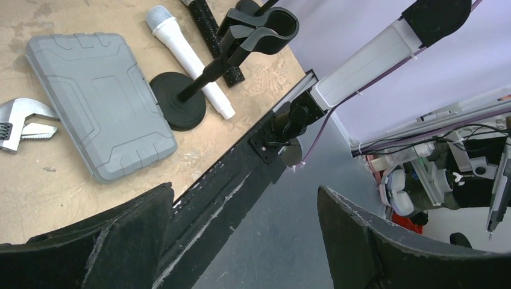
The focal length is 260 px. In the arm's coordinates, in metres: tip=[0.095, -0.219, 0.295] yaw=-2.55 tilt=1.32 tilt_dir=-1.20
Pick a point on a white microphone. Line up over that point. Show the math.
White microphone: at (162, 22)
Where the gripper would land: (115, 226)
Error right in the picture ≈ -0.004 m
Error up in the picture ≈ 0.327 m
Picture right, in the arm's axes = (cos(yaw), sin(yaw)) = (cos(-2.55), sin(-2.55)) = (-0.830, -0.558)
Picture up, in the arm's axes = (-sin(yaw), cos(yaw)) = (0.558, -0.830)
Move = error right · picture right + error up · picture up = -0.004 · (-0.830, -0.558) + 0.327 · (0.558, -0.830) = (0.186, -0.269) m
Goal = tip + move = (0.095, -0.219) + (0.186, -0.269) = (0.281, -0.488) m
Length of the move = √(0.186² + (-0.269)²) = 0.327 m
Lined up already (within 0.02 m)? 0.327 ≥ 0.02, so no
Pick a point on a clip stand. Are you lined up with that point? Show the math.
Clip stand: at (250, 34)
Where the gripper would land: (115, 226)
Error right in the picture ≈ 0.044 m
Error up in the picture ≈ 0.190 m
Picture right, in the arm's axes = (cos(yaw), sin(yaw)) = (cos(-2.55), sin(-2.55)) = (-0.830, -0.558)
Picture up, in the arm's axes = (-sin(yaw), cos(yaw)) = (0.558, -0.830)
Move = error right · picture right + error up · picture up = 0.044 · (-0.830, -0.558) + 0.190 · (0.558, -0.830) = (0.070, -0.182) m
Goal = tip + move = (0.095, -0.219) + (0.070, -0.182) = (0.165, -0.401) m
Length of the move = √(0.070² + (-0.182)²) = 0.195 m
Lined up (within 0.02 m)? 0.195 ≥ 0.02, so no
